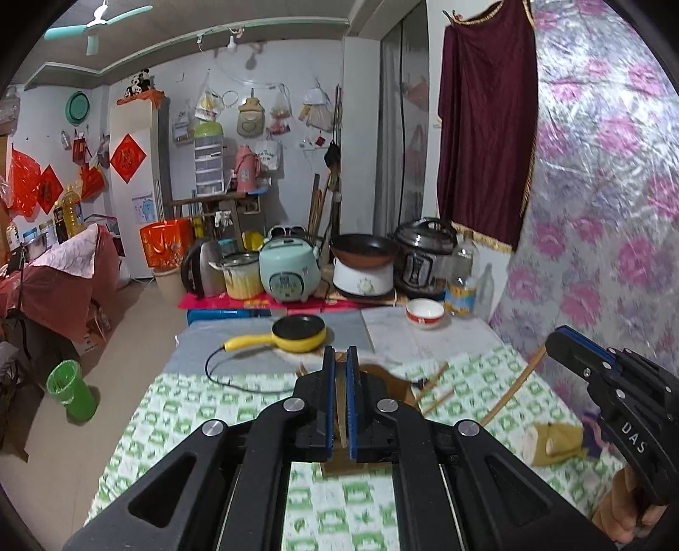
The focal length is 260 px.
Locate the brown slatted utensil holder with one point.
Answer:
(393, 382)

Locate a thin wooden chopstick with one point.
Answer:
(340, 416)

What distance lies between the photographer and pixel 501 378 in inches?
20.68

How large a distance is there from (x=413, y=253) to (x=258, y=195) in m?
1.469

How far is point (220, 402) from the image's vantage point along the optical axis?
482 mm

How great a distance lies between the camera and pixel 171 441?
36.1 cm

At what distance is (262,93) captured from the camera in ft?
5.702

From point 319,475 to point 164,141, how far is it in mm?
2638

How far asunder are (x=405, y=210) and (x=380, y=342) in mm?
1864

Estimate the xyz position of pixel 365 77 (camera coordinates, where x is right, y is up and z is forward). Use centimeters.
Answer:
(20.3, 176.5, 164.7)

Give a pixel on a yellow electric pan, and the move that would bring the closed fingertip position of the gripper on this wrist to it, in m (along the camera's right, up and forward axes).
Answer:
(299, 335), offset (-0.109, -0.090, 0.550)

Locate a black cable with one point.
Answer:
(206,370)

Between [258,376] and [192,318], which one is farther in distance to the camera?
[192,318]

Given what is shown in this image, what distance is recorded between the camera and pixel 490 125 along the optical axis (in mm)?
668

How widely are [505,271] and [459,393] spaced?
47.8cm

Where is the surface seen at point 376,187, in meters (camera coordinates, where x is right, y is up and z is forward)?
(0.313, 0.899, 2.180)

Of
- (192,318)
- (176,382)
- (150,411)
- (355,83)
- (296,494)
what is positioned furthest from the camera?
(355,83)

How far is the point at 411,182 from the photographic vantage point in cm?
218.6

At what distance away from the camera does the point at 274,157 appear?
1.983 meters

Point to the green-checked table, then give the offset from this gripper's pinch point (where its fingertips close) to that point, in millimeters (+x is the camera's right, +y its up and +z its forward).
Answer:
(191, 407), offset (-323, -223, 325)

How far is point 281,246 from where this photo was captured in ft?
2.911

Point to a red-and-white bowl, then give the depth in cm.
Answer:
(425, 314), 75.3 cm

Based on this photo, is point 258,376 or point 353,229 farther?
point 353,229
